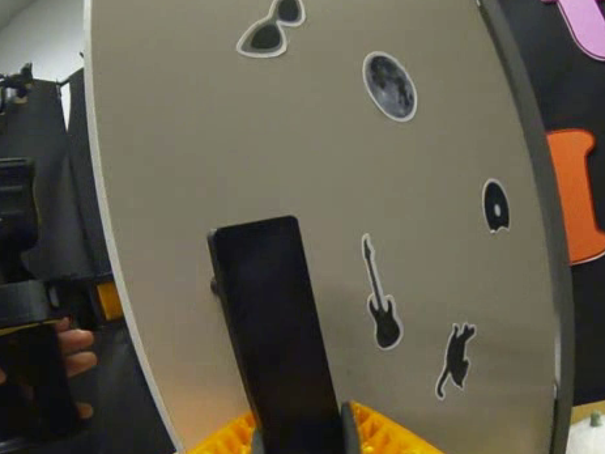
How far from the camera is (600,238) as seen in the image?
0.553 metres

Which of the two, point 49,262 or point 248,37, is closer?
point 248,37

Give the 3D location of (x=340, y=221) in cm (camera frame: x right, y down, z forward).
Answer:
(1.4, -0.2, 15.0)

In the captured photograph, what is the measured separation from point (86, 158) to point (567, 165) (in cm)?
91.9

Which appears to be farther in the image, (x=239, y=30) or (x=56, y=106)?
(x=56, y=106)

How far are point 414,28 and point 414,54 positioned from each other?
2.1cm

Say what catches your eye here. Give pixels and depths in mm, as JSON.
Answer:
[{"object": "cabinet door", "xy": [248, 169], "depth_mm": 141}]

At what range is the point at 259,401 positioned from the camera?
0.368 feet

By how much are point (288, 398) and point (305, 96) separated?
119 mm

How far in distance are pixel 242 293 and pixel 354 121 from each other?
0.091 metres

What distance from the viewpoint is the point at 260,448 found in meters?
0.105

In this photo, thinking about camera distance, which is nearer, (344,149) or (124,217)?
(124,217)

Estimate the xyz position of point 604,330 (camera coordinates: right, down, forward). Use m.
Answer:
(0.517, 0.204, 0.562)

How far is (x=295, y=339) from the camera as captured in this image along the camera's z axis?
11.8cm

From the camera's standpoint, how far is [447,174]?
18.4 cm

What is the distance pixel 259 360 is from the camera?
0.372 ft

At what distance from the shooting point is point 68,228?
2.650 ft

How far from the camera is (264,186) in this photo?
5.62 inches
